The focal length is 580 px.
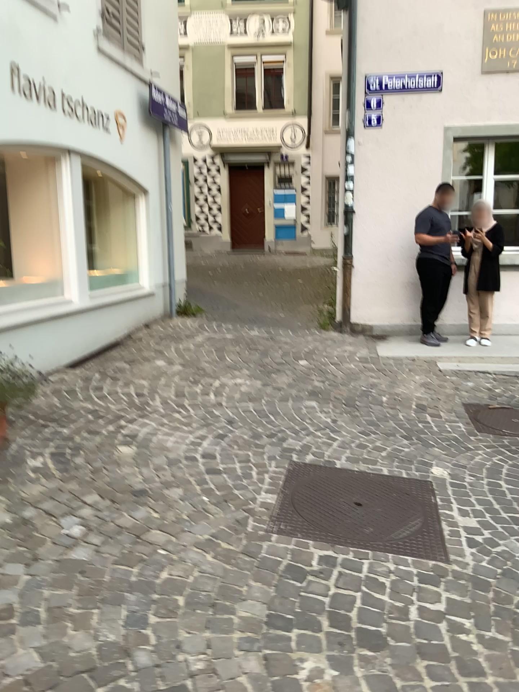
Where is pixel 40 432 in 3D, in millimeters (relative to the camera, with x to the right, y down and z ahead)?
(-1362, 548, 3580)

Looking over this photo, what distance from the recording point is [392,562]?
2.50 metres

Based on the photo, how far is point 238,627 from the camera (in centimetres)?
207

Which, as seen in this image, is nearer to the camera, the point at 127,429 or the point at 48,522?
the point at 48,522

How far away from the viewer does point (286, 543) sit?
8.49 feet

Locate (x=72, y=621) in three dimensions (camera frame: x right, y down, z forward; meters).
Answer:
(-0.66, 0.97, 2.03)

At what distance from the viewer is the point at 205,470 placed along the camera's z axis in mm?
3227

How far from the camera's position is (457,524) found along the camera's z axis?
2.84m

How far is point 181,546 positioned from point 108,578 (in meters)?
0.35

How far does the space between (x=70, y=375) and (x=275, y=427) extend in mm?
1902

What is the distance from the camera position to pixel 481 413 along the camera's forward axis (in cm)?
443

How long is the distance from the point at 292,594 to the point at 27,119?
4.02 metres

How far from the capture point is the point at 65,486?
2955 millimetres

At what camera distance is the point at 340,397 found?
4.58 m

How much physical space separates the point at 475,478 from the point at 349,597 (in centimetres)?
142

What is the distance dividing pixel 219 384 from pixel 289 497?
6.10ft

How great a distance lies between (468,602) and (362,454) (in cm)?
136

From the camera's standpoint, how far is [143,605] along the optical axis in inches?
83.8

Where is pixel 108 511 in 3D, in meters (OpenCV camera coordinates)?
(-0.73, 0.79, 2.75)
